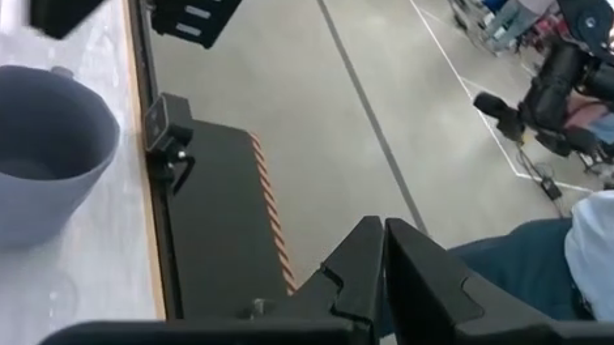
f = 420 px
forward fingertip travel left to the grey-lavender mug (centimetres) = 19
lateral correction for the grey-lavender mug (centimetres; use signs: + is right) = -24
